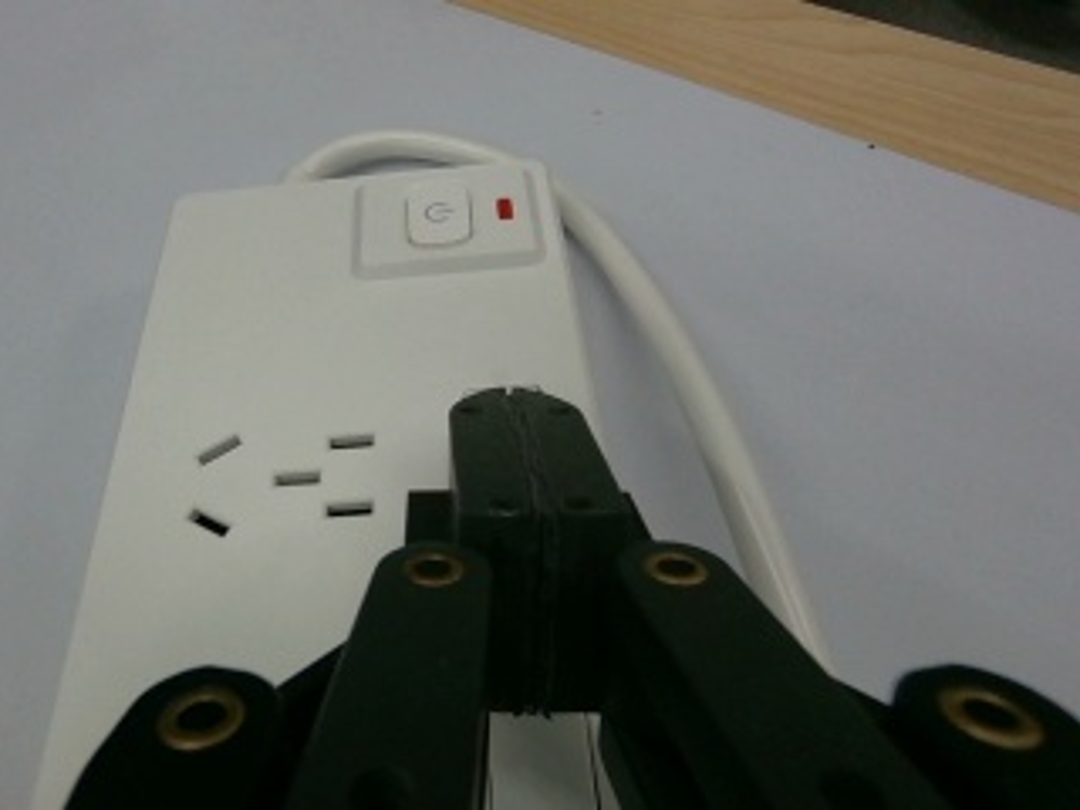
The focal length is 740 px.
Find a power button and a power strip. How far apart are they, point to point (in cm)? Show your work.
Power button: at (437, 200), depth ≈ 15.5 cm
Power strip: at (362, 295), depth ≈ 14.5 cm
Gap in the image plane ≈ 2.6 cm
Depth gap = 15.5 − 14.5 = 1.0 cm
Straight-line distance = √(gap in the image plane² + depth gap²) = √(2.6² + 1.0²) = 2.8 cm
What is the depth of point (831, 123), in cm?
23.4
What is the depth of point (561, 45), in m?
0.23
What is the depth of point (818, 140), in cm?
19.7
